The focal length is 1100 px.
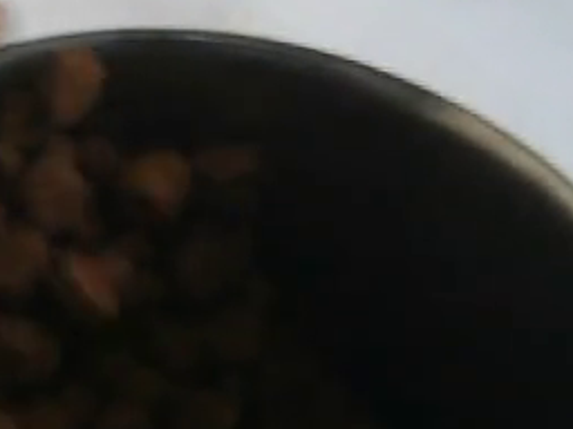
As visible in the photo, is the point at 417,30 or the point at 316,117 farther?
the point at 417,30

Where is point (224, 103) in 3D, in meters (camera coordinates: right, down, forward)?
(-0.007, -0.012, 0.121)

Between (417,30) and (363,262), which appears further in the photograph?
(417,30)

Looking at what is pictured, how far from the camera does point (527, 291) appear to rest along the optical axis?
0.113 m

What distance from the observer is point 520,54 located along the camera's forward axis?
408 mm

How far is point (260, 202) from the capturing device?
128mm

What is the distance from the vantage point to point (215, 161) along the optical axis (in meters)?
0.124

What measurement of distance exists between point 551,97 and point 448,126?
0.305 m

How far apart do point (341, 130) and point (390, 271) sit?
0.018 meters

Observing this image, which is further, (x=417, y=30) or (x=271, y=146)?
(x=417, y=30)

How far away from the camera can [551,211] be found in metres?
0.109

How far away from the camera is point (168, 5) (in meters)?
0.455

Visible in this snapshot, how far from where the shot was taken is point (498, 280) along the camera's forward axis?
0.116 metres

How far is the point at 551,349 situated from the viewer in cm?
11.1

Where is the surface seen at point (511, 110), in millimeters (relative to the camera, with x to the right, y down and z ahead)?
(79, -37, 412)

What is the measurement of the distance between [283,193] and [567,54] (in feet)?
0.977

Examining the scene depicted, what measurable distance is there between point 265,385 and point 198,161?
26mm

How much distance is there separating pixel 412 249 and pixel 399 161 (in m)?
0.010

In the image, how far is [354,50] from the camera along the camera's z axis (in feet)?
1.409

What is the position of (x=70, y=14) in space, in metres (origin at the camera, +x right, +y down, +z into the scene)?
(-0.094, -0.088, 0.474)
